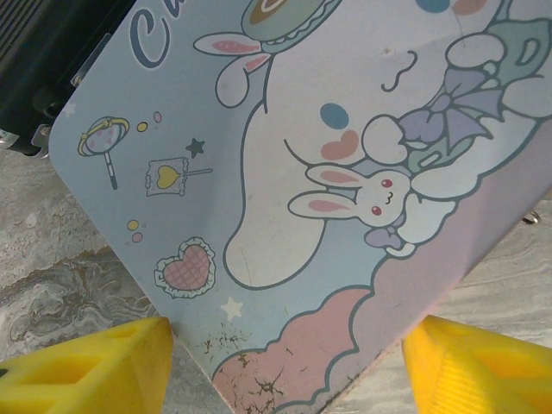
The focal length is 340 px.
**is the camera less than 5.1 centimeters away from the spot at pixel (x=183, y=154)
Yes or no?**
no

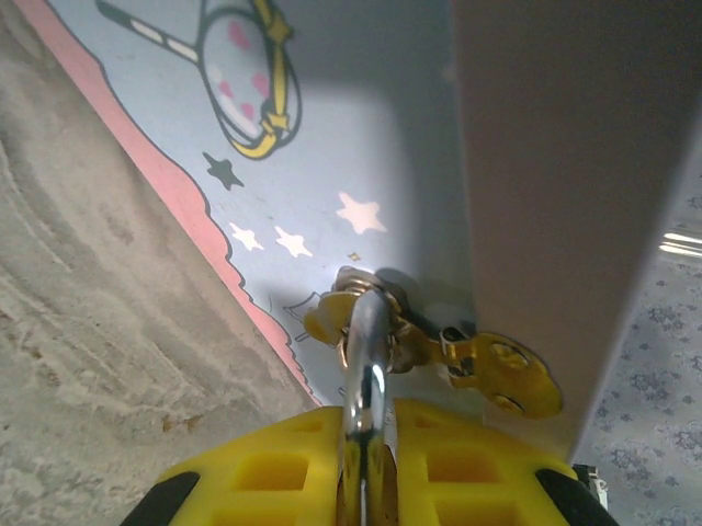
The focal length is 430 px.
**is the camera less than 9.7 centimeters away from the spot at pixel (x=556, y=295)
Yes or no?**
yes

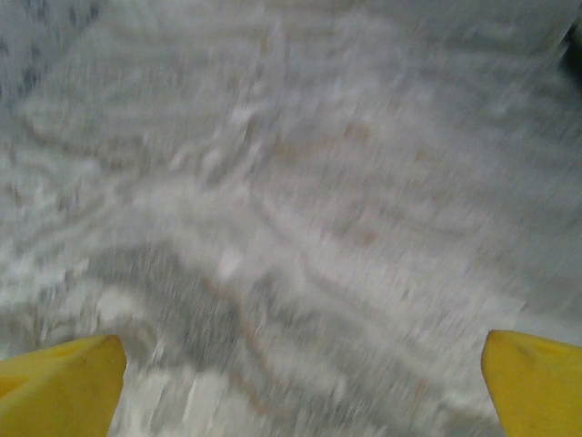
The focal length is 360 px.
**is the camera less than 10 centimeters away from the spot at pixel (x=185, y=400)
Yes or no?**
no

